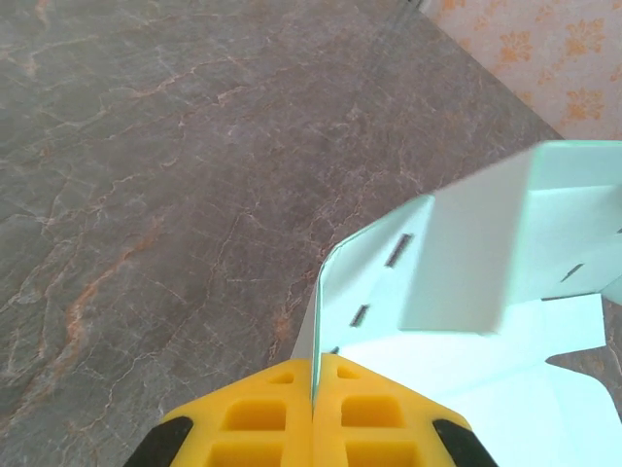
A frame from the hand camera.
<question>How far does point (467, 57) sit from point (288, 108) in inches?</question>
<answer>Around 15.8 inches, point to point.</answer>
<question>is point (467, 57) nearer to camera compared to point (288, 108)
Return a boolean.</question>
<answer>False</answer>
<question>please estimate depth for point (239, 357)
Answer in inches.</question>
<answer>Roughly 8.6 inches from the viewpoint.</answer>
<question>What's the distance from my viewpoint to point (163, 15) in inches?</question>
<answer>Depth: 14.5 inches.</answer>
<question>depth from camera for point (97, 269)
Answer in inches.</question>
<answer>Roughly 8.5 inches from the viewpoint.</answer>
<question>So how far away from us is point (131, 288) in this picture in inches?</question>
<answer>It's roughly 8.6 inches from the lens.</answer>
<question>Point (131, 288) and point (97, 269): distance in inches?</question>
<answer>It comes to 0.9 inches.</answer>
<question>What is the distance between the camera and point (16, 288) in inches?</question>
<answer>Roughly 7.7 inches.</answer>
